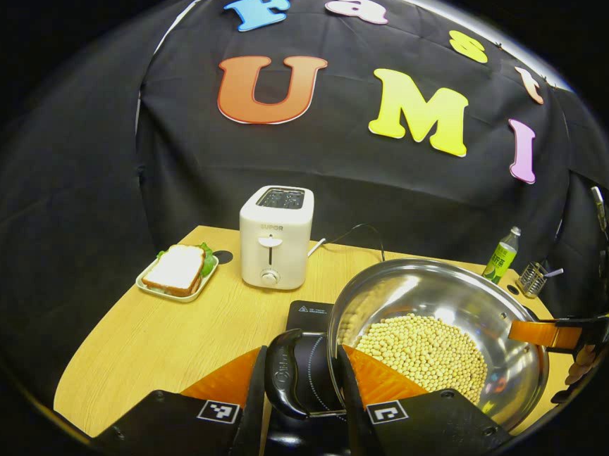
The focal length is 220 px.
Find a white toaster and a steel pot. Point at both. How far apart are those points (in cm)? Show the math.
White toaster: at (275, 236), depth ≈ 34.2 cm
Steel pot: at (459, 292), depth ≈ 23.5 cm
Gap in the image plane ≈ 25.7 cm
Depth gap = 34.2 − 23.5 = 10.7 cm
Distance = √(gap in the image plane² + depth gap²) = √(25.7² + 10.7²) = 27.8 cm
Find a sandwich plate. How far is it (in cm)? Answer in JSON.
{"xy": [177, 271], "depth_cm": 34.5}
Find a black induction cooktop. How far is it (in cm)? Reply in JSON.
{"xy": [306, 314], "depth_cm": 30.5}
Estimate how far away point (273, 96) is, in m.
0.470
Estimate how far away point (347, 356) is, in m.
0.120
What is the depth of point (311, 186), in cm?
61.3
